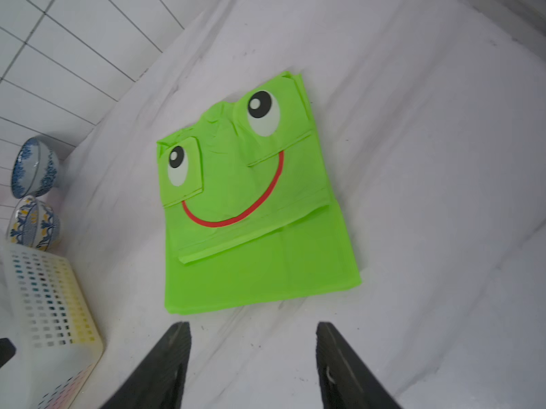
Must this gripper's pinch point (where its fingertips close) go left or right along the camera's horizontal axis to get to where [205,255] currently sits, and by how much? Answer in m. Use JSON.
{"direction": "left", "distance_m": 0.075}

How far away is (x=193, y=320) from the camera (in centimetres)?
27.3

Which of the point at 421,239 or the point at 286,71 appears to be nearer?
the point at 421,239

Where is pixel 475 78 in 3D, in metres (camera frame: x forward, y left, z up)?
(0.214, -0.173, 0.101)

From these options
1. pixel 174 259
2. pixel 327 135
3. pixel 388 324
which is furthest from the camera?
pixel 174 259

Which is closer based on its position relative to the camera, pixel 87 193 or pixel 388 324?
pixel 388 324

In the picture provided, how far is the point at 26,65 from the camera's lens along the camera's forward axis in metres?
0.354

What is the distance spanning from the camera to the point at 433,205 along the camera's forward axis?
20.6 centimetres

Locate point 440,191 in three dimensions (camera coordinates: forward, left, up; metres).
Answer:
(0.206, -0.140, 0.010)

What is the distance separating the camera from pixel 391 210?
21.6 centimetres

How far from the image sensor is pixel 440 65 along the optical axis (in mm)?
226

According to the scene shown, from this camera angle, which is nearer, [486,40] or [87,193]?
[486,40]

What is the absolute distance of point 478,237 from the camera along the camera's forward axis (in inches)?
7.49

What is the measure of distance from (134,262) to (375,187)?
342 mm

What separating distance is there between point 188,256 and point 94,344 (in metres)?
0.202

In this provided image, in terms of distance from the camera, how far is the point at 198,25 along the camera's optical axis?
15.35 inches

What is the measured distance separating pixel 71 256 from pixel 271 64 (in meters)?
0.475

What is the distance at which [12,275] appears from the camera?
28.7 cm

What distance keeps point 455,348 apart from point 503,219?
97 mm

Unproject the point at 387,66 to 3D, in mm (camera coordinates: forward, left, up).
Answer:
(244, -115, 131)

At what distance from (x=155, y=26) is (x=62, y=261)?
0.422 m

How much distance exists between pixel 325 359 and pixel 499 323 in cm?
16.9

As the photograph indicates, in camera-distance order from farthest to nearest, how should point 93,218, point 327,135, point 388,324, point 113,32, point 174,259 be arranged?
1. point 93,218
2. point 113,32
3. point 174,259
4. point 327,135
5. point 388,324

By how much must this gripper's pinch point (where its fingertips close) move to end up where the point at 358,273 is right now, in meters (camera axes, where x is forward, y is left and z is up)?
(0.112, -0.081, -0.006)

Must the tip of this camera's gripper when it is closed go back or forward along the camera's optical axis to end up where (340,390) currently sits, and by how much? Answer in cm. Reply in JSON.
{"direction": "back", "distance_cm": 2.2}

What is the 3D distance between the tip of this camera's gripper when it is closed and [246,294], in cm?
15.5

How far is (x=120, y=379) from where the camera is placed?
30.1 cm
